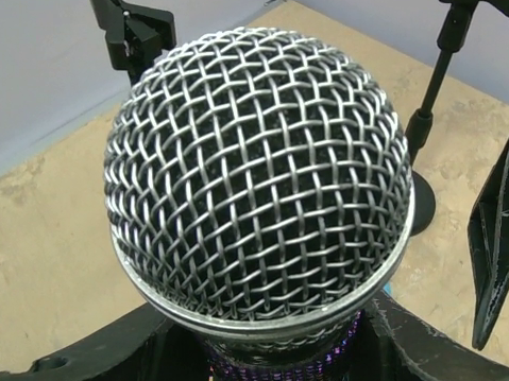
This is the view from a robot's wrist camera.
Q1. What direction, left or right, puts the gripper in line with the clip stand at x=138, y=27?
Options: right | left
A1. left

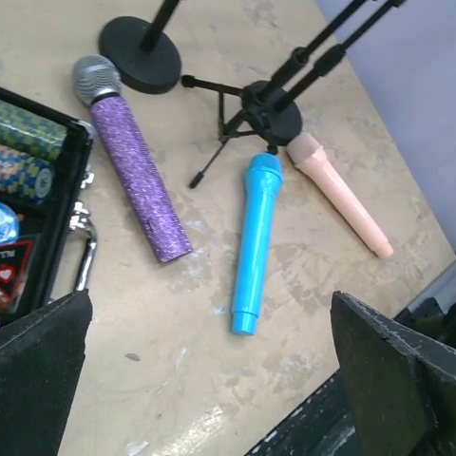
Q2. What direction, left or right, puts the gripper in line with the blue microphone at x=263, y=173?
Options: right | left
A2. right

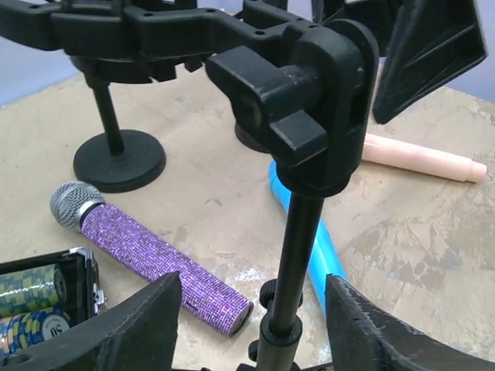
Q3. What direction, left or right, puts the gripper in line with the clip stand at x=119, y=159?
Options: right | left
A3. left

